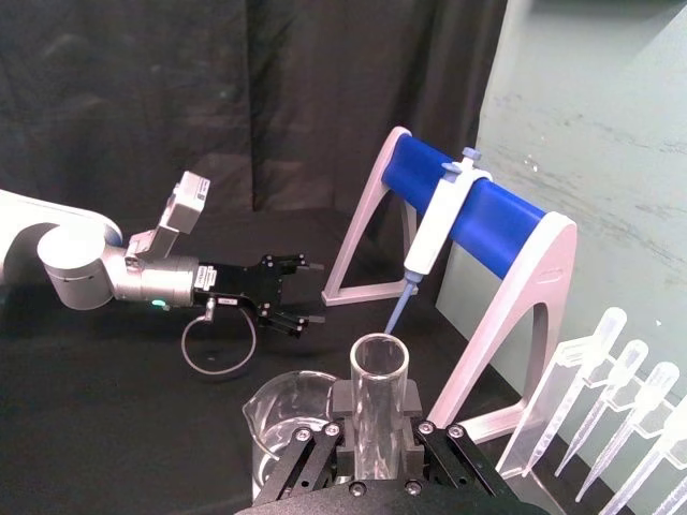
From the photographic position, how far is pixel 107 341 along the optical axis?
0.530 metres

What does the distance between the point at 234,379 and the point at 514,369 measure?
2.230 feet

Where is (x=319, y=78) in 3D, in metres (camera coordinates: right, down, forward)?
(-0.045, -0.347, 0.814)

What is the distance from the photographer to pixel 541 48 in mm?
763

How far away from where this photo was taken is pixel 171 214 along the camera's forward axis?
36.9 cm

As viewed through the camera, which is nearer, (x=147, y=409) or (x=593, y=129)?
(x=147, y=409)

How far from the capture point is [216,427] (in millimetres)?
446

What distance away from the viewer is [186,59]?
713mm

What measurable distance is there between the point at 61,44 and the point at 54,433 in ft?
1.896

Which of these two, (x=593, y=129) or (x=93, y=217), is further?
(x=593, y=129)

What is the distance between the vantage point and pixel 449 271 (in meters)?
1.077

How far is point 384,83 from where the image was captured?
0.848m

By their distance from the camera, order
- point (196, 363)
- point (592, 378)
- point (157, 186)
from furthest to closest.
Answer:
point (157, 186) > point (196, 363) > point (592, 378)

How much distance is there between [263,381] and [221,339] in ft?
0.301

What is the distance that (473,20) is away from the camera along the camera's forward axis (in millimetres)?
805

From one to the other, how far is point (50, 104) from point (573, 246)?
0.786m

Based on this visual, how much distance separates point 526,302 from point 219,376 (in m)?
0.354

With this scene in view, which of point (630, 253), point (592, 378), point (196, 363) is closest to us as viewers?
point (592, 378)

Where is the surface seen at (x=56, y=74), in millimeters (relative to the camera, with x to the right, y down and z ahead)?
(-455, -293, 666)

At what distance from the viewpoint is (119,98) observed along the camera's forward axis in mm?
711

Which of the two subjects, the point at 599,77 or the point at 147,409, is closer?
the point at 147,409

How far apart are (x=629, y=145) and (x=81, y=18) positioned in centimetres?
86.6

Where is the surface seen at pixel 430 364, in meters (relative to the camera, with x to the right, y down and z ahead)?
(0.120, 0.144, 0.573)
